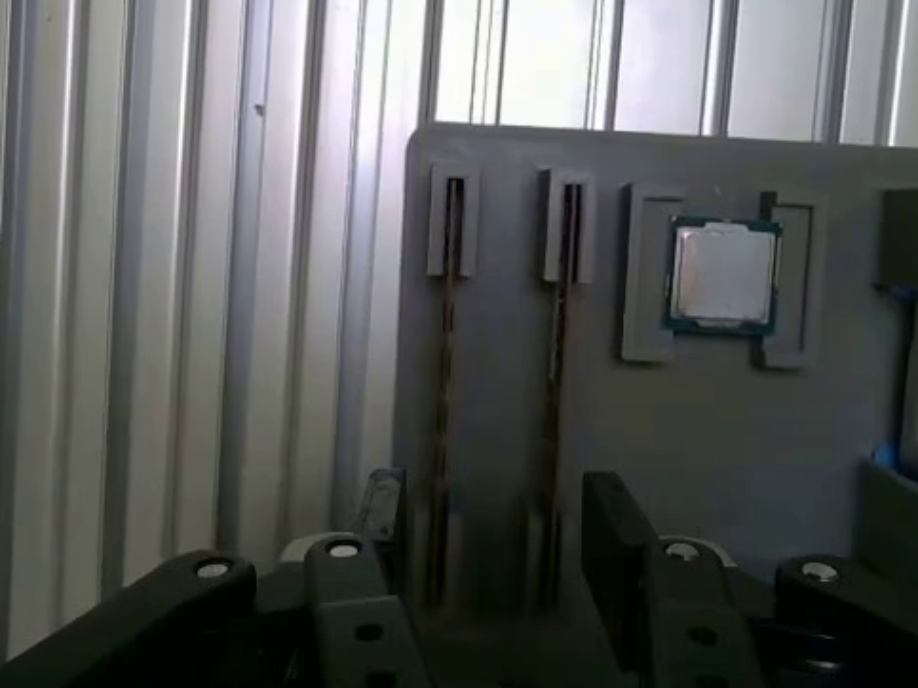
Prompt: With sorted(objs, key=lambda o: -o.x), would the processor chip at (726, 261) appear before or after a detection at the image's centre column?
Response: Before.

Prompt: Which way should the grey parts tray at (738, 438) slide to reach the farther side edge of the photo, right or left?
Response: Left.

